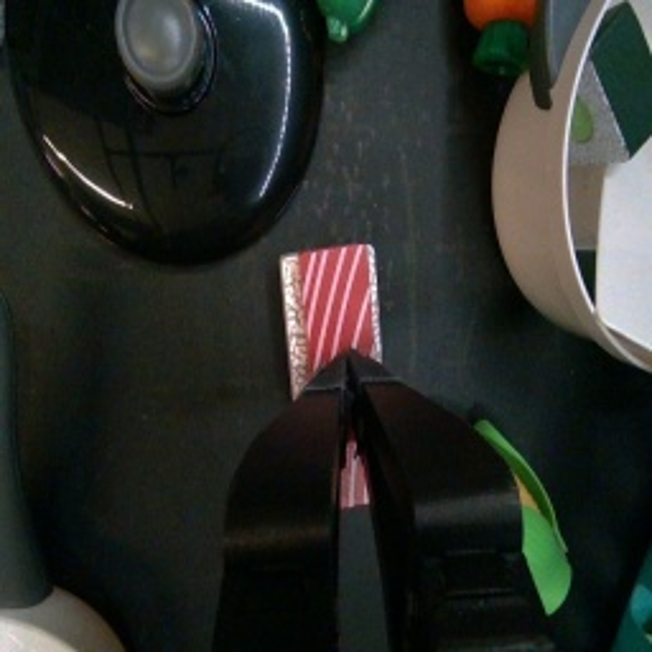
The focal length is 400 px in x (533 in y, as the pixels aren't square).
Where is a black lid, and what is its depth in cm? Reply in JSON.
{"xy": [166, 123], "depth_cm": 13.7}
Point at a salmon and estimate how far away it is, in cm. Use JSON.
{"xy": [337, 317], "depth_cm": 14.8}
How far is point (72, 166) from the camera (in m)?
0.137
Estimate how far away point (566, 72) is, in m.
0.119
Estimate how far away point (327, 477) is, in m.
0.076
